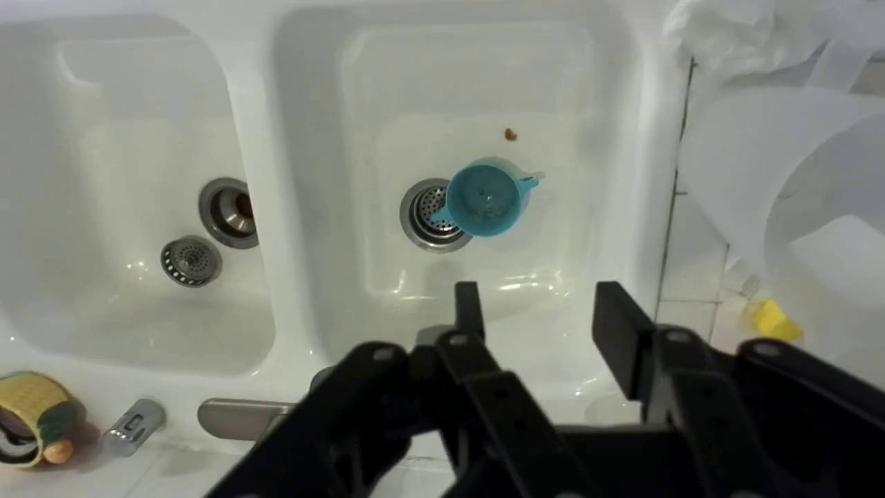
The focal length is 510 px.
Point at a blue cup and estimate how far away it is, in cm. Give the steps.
Position in the image: (485, 200)
Edges: (450, 181), (519, 216)
Size in pixels = √((519 − 450)² + (216 − 181)²) = 77 px
Physical size ≈ 10.1 cm
Distance = focal length × physical size ÷ size in pixels = 510 × 10.1 ÷ 77 = 66.9 cm
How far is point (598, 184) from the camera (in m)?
0.64
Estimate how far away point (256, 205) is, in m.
0.56
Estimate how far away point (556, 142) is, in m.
0.64
